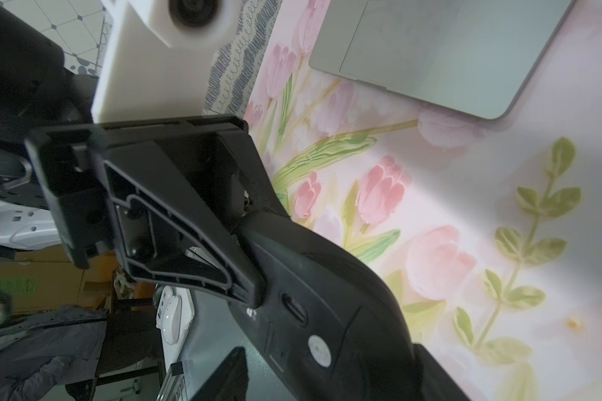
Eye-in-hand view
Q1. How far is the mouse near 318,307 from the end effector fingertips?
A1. 2.4 cm

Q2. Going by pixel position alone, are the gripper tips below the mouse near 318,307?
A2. yes

